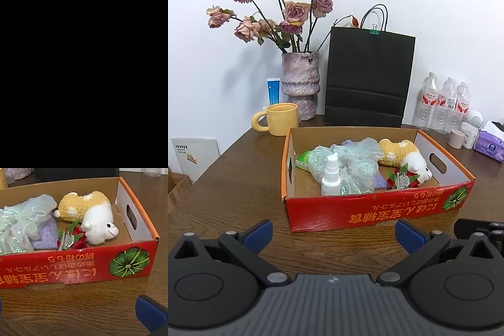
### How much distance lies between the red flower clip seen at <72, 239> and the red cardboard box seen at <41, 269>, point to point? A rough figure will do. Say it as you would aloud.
Eight centimetres.

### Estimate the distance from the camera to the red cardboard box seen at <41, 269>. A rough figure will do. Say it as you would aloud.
Twenty-eight centimetres.

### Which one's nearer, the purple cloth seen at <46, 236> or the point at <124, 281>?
The point at <124, 281>.

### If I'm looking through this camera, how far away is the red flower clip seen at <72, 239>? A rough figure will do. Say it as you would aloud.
Thirty-three centimetres.

